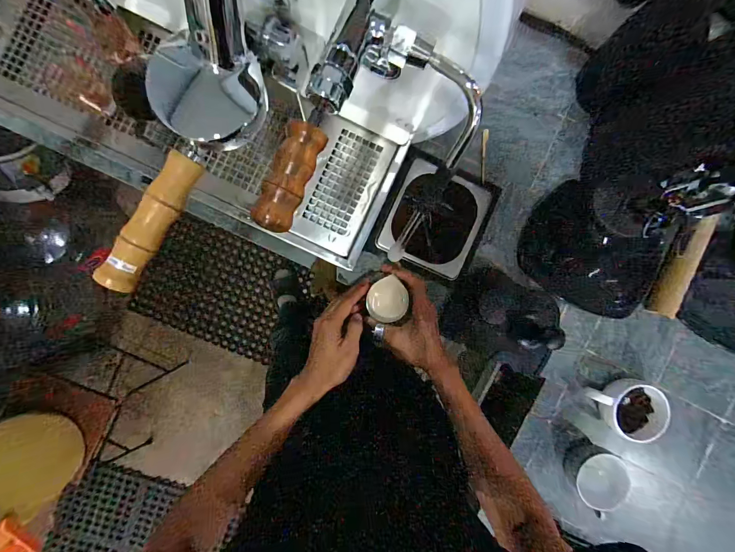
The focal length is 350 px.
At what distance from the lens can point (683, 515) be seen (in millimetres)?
668

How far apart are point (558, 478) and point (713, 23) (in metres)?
0.732

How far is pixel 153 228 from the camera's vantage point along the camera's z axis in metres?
0.317

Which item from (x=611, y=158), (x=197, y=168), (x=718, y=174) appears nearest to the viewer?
(x=197, y=168)

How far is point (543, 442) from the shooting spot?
0.639 metres

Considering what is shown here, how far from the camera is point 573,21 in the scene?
58.9 centimetres

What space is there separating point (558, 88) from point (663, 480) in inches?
30.45

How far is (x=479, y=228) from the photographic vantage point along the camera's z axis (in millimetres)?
621

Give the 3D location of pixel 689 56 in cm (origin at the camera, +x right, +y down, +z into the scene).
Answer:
(44.6, -30.4, 47.9)

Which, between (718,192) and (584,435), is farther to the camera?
(584,435)

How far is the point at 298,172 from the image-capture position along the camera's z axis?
0.223m

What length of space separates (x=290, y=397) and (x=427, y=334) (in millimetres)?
222

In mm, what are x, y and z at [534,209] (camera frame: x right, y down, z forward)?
(307, -123, 634)

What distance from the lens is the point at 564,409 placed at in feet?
2.092

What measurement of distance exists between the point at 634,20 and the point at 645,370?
23.21 inches

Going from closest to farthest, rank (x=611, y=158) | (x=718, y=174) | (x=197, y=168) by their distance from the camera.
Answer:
(x=197, y=168), (x=718, y=174), (x=611, y=158)

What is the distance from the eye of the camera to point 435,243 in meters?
0.633

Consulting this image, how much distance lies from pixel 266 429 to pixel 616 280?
2.003ft

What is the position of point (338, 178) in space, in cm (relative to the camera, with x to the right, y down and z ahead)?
(-3.9, -12.9, 45.8)

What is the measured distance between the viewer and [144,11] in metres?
0.439

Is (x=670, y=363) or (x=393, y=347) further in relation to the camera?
(x=670, y=363)

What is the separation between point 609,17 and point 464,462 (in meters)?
0.737

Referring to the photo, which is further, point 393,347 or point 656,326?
point 656,326
